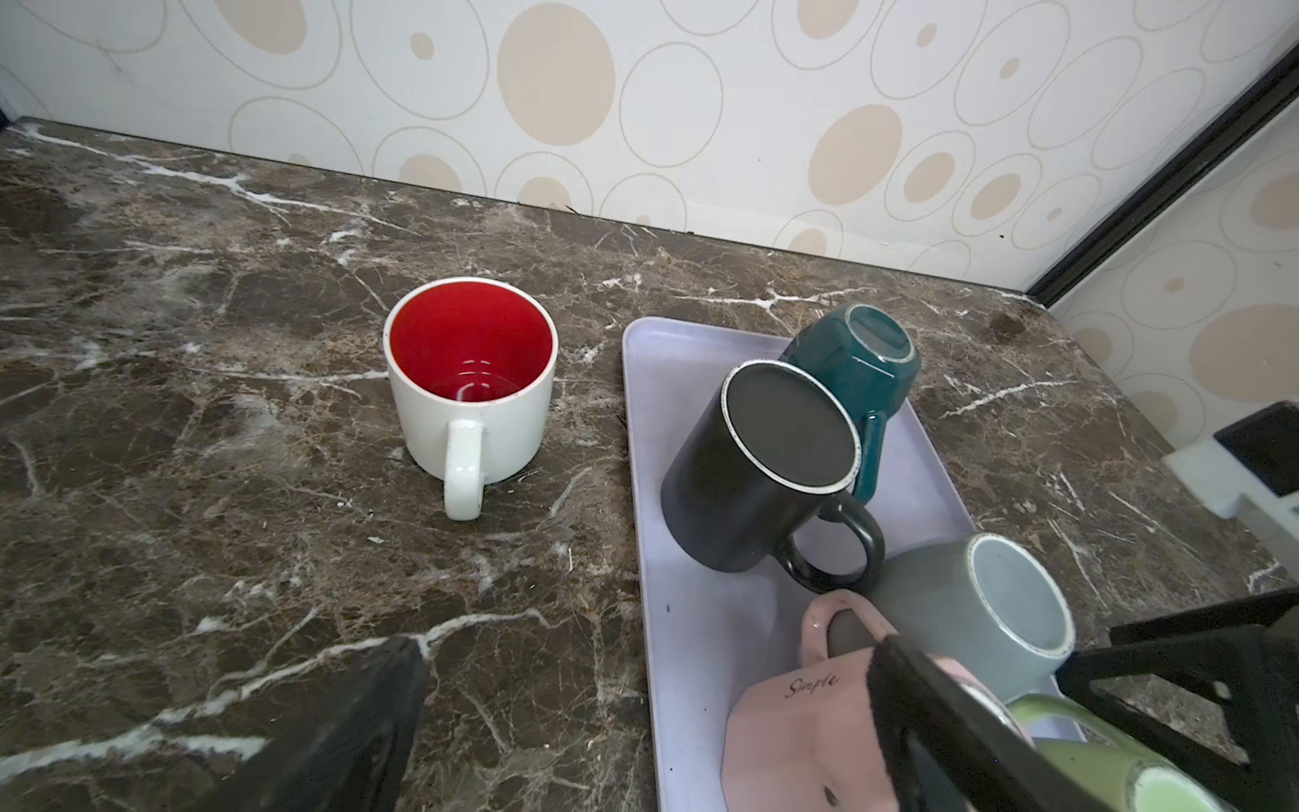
1. the white mug at pixel <471, 340>, width
[a] 7.9 centimetres
[b] 4.7 centimetres
[a]
2. depth from camera for the pink mug at pixel <800, 759>
[a] 10.4 centimetres
[b] 17.8 centimetres
[b]
3. Which is closest to the camera between the white mug at pixel <471, 340> and the green mug at pixel <1125, 773>?
[a] the white mug
[b] the green mug
[b]
4. the lilac tray or the grey mug at pixel <967, 596> nearer to camera
[a] the grey mug
[b] the lilac tray
[a]
